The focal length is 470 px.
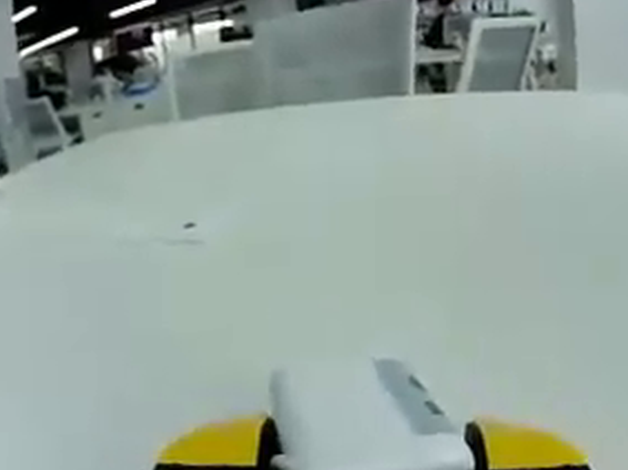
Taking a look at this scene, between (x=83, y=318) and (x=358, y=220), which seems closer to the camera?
(x=83, y=318)

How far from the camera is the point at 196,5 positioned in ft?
15.628

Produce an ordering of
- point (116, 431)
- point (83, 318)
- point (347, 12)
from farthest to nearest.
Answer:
1. point (347, 12)
2. point (83, 318)
3. point (116, 431)

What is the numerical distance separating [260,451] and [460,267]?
0.539 ft

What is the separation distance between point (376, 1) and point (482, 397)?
37.08 inches

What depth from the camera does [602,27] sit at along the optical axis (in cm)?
188.2

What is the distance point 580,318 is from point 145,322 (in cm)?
20.5

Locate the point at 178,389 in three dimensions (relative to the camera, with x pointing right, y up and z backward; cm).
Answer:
(-5.6, -6.2, -17.7)

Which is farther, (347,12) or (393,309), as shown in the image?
(347,12)

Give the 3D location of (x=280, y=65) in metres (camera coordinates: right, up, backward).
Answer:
(-0.087, 0.407, -1.079)

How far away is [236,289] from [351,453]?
0.166 meters

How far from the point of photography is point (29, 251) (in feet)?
1.169

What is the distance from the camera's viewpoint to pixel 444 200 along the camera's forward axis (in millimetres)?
313

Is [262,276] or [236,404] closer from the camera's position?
[236,404]

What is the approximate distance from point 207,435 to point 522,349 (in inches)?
4.84

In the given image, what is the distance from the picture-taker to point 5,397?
0.584ft

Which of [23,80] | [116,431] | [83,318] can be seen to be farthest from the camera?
[23,80]

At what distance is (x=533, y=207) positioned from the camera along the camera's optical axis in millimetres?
279

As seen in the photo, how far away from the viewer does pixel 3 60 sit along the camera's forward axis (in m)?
3.957

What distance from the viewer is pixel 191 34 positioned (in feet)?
15.823

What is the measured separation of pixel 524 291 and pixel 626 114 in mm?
471

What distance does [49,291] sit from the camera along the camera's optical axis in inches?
10.87

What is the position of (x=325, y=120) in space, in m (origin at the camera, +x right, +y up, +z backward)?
(0.014, 0.167, -0.672)
